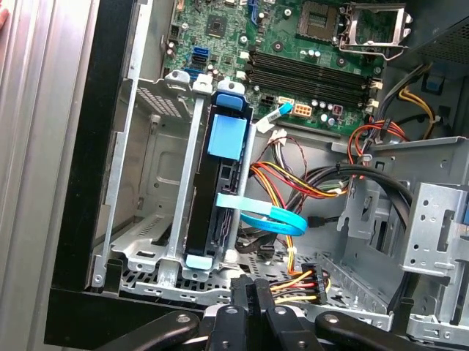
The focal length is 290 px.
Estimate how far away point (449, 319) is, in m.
0.197
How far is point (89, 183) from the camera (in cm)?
16.6
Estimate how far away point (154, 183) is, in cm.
33.8
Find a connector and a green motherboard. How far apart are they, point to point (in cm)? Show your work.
Connector: at (302, 110), depth ≈ 31.9 cm
Green motherboard: at (218, 25), depth ≈ 31.9 cm
Difference in the image plane ≈ 13.1 cm
Depth difference = 31.9 - 31.9 = 0.0 cm
Distance = √(difference in the image plane² + depth difference²) = √(13.1² + 0.0²) = 13.1 cm
